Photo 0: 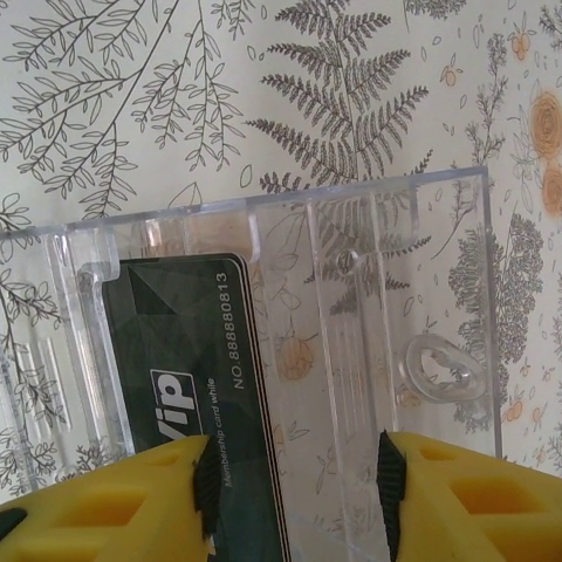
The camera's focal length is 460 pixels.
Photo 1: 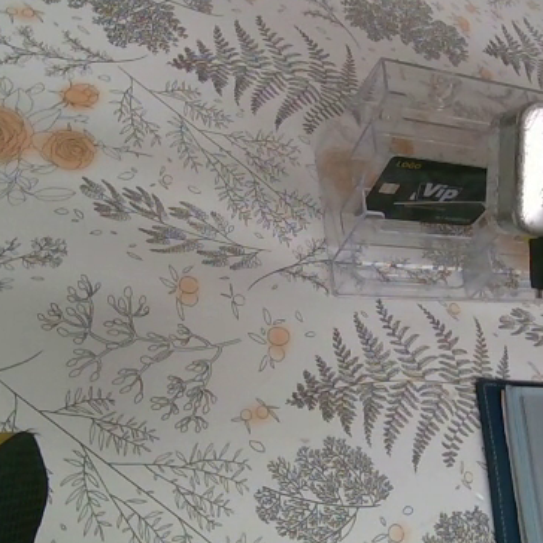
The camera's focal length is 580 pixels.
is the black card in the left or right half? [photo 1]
right

